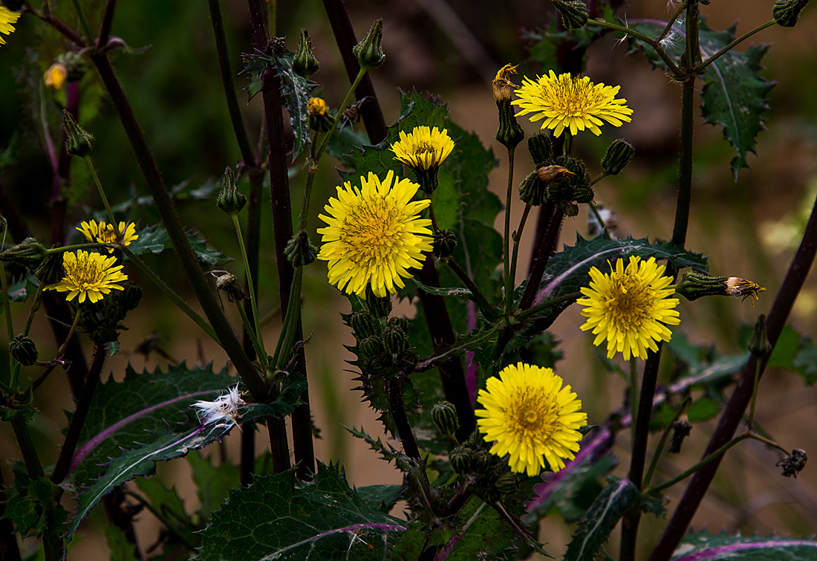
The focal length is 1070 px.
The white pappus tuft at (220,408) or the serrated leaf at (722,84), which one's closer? The white pappus tuft
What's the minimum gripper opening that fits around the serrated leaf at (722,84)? About 0.8 inches
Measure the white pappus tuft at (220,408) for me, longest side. About 0.4 inches
